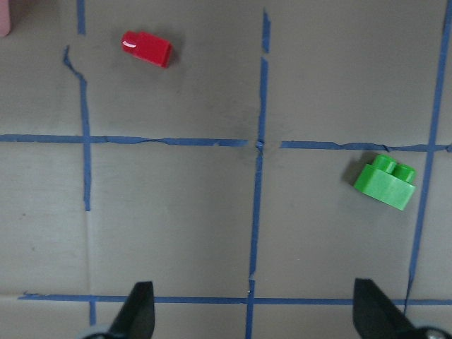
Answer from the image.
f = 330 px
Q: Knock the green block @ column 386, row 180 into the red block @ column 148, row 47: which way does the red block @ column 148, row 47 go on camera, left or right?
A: left
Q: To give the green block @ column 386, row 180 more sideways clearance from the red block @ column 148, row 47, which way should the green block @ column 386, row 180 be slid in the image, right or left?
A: right
